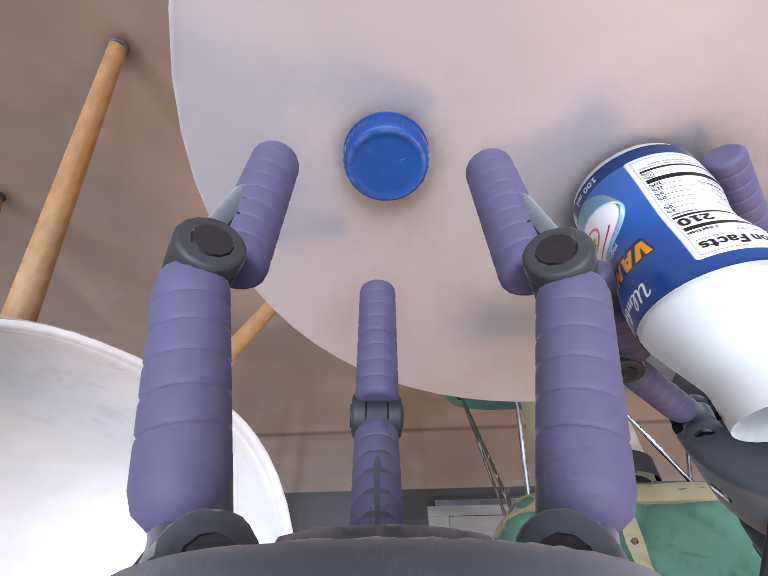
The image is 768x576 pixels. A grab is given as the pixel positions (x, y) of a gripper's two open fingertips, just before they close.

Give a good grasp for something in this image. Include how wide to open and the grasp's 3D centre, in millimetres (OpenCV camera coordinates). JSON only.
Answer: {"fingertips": [[316, 155], [456, 152]], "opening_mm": 55, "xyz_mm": [1, -52, 159]}

